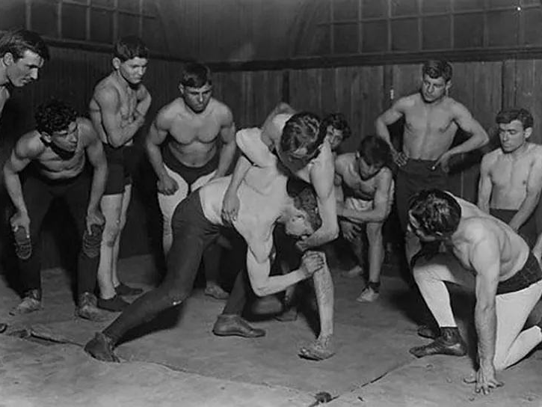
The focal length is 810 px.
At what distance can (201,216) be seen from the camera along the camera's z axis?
4.05m

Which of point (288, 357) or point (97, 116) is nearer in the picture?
point (288, 357)

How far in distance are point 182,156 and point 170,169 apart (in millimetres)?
112

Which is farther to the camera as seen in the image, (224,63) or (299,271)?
(224,63)

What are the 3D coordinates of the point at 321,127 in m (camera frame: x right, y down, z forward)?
(0.23, -0.35, 3.75)

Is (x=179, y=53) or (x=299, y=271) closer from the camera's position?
(x=299, y=271)

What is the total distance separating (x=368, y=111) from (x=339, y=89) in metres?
0.35

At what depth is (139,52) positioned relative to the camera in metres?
4.86

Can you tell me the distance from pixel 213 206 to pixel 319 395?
3.61 ft

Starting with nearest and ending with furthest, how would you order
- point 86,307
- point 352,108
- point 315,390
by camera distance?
point 315,390, point 86,307, point 352,108

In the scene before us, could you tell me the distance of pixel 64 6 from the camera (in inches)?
250

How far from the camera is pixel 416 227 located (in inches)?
140

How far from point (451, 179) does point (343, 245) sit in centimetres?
105

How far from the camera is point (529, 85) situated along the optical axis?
5.86 meters

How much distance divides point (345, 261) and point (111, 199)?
2.38 m

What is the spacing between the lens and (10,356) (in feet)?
13.2

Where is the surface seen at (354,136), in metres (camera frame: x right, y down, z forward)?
(0.69, -0.55, 6.70)

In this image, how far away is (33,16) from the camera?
20.0ft

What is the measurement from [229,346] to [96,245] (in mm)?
1086

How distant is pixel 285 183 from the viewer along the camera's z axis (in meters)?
4.06

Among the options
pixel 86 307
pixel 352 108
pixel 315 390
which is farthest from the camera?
pixel 352 108

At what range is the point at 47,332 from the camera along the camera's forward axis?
4.46m

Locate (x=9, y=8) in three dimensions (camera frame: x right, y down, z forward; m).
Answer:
(-1.90, -1.41, 5.86)
